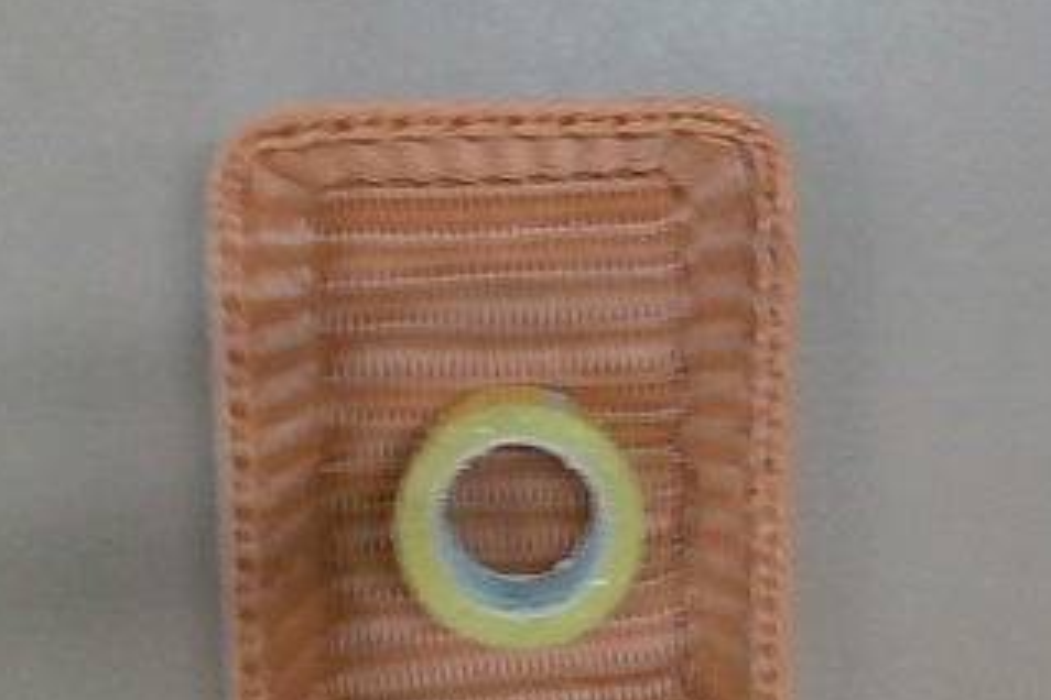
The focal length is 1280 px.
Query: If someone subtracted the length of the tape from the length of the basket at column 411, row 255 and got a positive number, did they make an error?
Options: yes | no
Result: no
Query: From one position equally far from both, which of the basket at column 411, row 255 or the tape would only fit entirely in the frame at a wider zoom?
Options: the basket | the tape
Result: the basket
